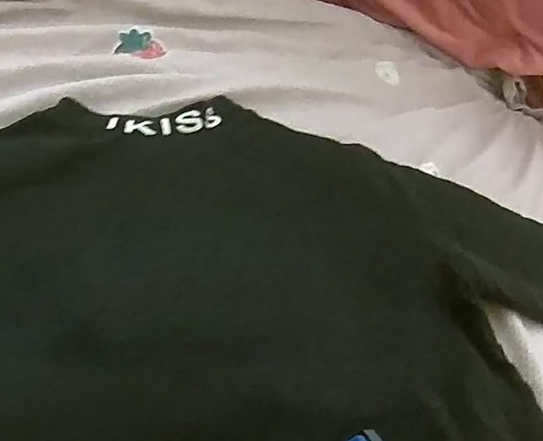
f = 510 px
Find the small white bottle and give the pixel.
no small white bottle in this image
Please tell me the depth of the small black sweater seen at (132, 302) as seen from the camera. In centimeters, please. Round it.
26 cm
